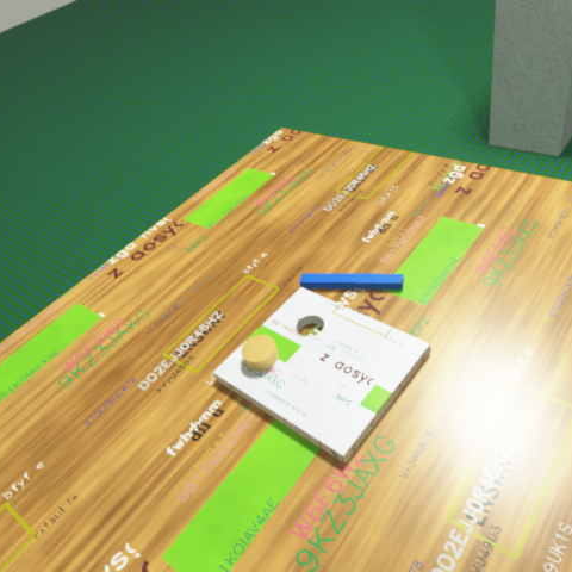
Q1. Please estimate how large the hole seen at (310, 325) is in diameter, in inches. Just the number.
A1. 0.9

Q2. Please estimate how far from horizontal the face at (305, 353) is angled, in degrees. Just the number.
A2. 0

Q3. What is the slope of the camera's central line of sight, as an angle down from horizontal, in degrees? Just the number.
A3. 41

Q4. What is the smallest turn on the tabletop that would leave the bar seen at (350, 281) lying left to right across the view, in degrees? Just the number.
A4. 14

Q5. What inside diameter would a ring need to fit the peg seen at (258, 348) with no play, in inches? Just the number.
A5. 1.0

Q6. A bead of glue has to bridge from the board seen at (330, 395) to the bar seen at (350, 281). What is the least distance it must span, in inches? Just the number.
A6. 0.3

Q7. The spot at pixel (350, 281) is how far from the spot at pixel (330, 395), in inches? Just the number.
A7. 4.4

